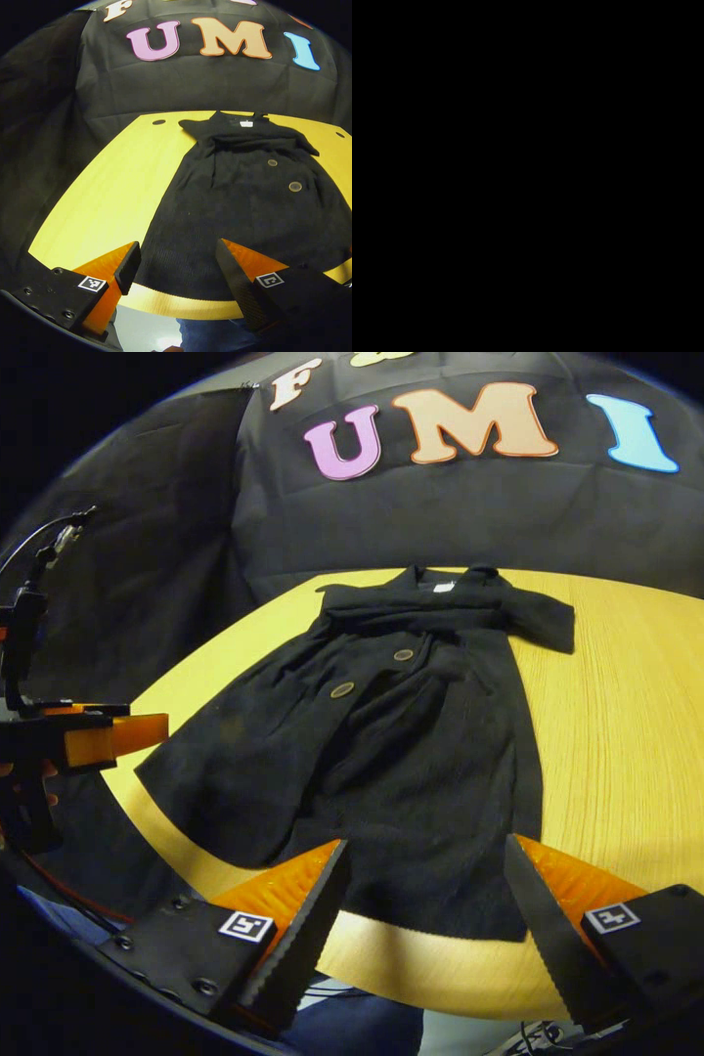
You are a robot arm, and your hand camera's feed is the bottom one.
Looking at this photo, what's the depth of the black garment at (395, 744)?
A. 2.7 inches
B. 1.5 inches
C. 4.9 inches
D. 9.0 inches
D. 9.0 inches
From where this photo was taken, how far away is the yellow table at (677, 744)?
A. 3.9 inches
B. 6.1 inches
B. 6.1 inches
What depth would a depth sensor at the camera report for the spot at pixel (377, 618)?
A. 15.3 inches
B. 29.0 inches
A. 15.3 inches
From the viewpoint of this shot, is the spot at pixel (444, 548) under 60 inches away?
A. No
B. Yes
B. Yes
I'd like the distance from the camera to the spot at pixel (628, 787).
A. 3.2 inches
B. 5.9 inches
B. 5.9 inches
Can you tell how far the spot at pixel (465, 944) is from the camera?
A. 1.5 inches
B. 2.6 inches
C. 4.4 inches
C. 4.4 inches
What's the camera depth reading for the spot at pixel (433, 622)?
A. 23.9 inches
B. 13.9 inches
B. 13.9 inches
